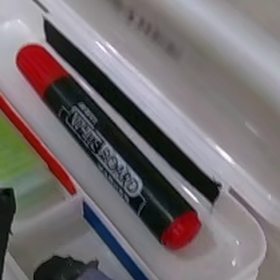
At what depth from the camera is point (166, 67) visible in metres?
0.23

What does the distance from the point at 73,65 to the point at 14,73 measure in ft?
0.09

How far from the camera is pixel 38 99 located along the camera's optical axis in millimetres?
247

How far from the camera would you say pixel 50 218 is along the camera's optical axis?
19.5cm

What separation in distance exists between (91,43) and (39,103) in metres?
0.04

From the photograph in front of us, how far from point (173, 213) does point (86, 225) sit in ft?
0.11

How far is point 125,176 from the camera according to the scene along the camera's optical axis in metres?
0.21

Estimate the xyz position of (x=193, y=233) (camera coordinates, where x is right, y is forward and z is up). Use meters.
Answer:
(0.021, 0.201, -0.036)

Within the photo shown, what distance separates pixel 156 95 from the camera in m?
0.24

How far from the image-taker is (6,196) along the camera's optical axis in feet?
0.33

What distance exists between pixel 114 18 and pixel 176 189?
0.288 ft

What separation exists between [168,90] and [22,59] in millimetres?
72

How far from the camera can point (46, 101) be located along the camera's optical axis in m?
0.24

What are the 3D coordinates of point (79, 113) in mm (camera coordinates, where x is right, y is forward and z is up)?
(-26, 227, 11)

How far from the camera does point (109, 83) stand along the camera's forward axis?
246mm

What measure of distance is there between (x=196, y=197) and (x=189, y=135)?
0.03 m

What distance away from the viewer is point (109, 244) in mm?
198

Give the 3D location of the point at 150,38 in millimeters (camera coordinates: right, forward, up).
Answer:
(5, 232, 44)
